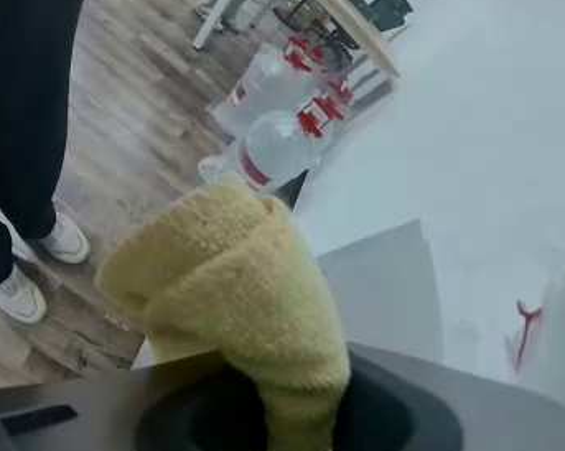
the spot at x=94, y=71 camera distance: 85.8 cm
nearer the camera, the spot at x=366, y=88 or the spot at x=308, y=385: the spot at x=308, y=385
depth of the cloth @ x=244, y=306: 6.6 cm
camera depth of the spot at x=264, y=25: 195.1 cm
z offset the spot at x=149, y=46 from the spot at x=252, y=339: 101.5 cm
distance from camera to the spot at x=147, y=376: 7.1 cm
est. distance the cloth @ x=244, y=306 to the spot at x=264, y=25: 266.5 cm
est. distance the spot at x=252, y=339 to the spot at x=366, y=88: 146.3 cm
